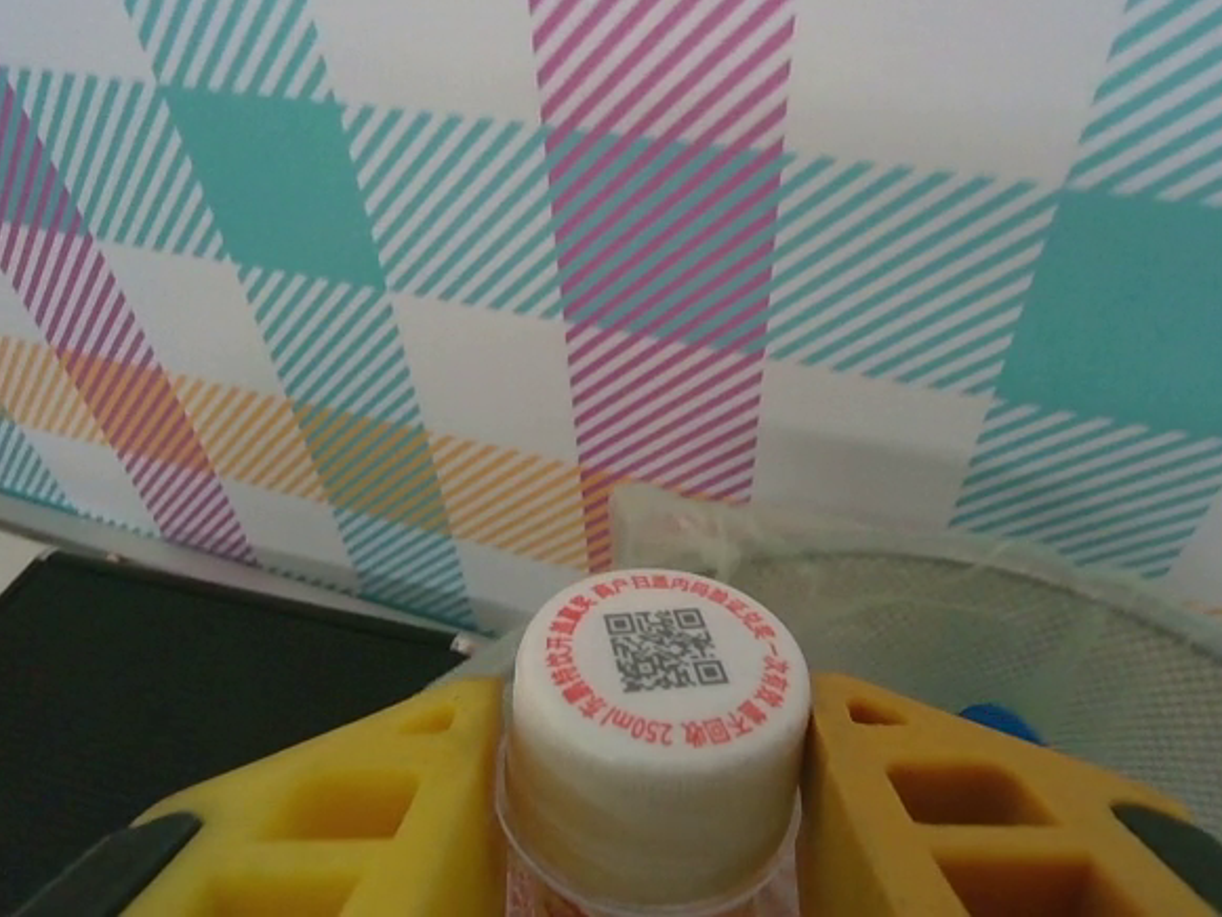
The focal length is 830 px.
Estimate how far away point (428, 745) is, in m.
0.074
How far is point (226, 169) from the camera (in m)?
0.359
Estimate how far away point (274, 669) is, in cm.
44.4
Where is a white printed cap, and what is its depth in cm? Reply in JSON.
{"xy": [659, 686], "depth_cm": 7.7}
